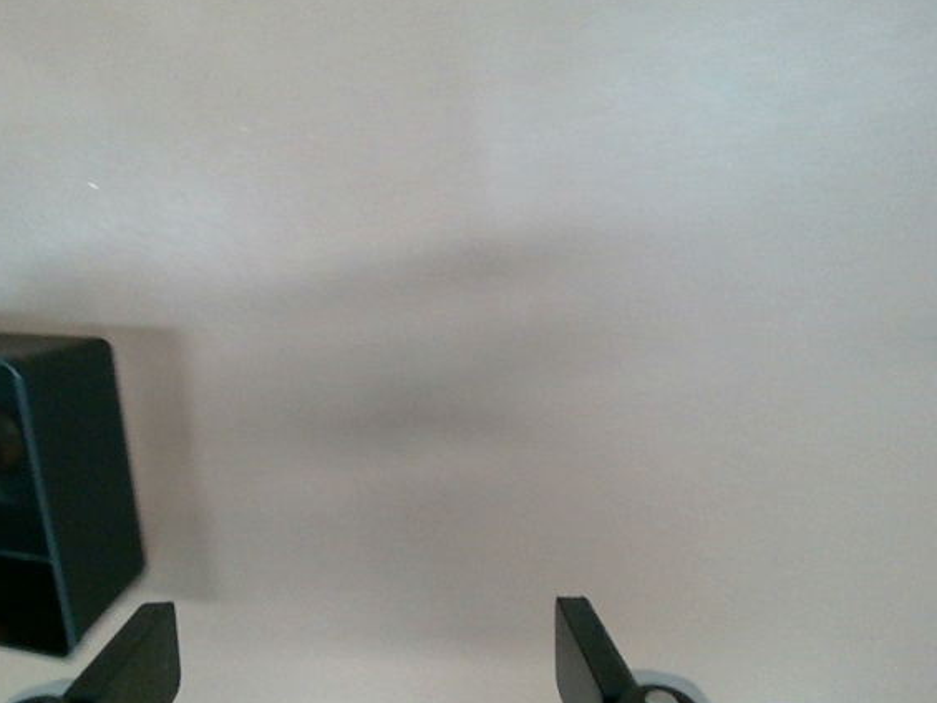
Which way should the end effector shift to line up with the box at pixel (43, 476), left or right? Tell me briefly. Not visible? Then just say N/A.
Left, no doubt.
